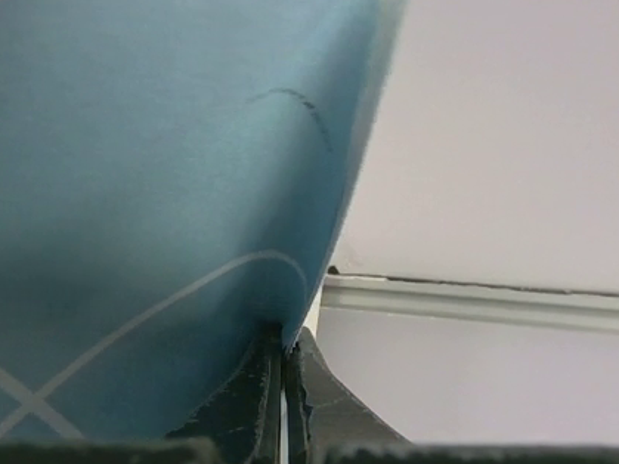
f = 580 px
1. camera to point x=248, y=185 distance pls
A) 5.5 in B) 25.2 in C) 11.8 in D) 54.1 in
A)
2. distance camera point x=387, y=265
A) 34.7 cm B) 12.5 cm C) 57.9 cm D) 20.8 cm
C)
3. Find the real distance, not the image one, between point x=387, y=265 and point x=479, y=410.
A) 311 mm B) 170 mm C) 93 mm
B)
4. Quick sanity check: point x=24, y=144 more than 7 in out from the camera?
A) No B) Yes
A)
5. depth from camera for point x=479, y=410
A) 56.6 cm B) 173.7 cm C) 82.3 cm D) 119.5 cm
A)
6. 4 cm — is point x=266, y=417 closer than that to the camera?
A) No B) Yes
A)
